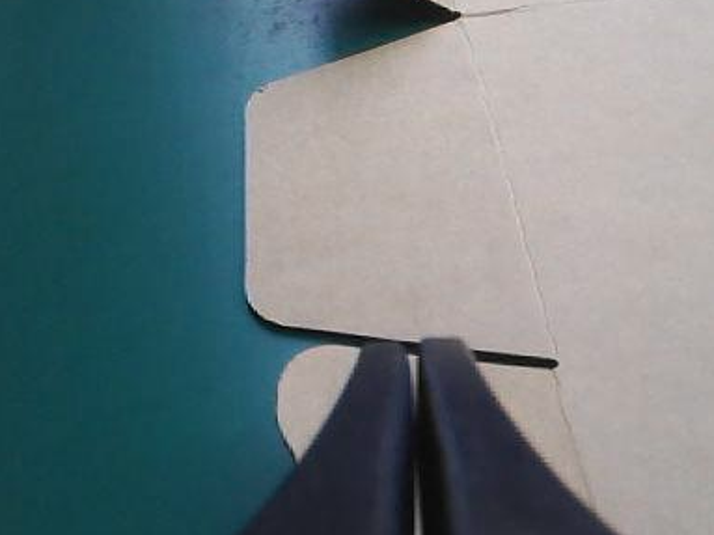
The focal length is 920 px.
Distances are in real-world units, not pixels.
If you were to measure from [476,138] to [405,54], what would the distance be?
0.195 ft

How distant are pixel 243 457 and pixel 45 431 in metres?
0.063

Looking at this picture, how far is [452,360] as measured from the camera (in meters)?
0.112

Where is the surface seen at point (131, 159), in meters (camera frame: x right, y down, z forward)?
(-0.088, -0.043, 0.365)

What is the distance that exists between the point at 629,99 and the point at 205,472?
0.709ft

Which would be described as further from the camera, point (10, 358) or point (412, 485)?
point (10, 358)

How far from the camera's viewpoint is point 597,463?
274mm

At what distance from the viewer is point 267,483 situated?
279 mm

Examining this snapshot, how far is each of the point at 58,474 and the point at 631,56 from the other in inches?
10.61

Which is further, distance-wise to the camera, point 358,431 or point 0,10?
point 0,10

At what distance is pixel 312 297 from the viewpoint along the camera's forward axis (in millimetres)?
318

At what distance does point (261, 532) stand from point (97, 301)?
25.9 cm

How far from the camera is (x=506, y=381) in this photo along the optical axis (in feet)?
0.959

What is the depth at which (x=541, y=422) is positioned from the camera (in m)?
0.283

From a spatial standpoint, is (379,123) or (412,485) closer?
(412,485)

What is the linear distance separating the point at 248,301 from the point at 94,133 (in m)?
0.111

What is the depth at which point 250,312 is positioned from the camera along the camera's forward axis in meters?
0.316

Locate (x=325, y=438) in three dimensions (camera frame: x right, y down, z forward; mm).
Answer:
(-3, 17, 94)

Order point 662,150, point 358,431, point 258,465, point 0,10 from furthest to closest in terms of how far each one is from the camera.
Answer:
1. point 0,10
2. point 662,150
3. point 258,465
4. point 358,431

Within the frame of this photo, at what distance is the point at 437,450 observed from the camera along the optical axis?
0.092m

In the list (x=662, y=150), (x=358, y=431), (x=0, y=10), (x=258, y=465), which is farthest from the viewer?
(x=0, y=10)

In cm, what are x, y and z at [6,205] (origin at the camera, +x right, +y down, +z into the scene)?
(-13.1, -2.4, 35.4)

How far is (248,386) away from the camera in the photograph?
0.299 m
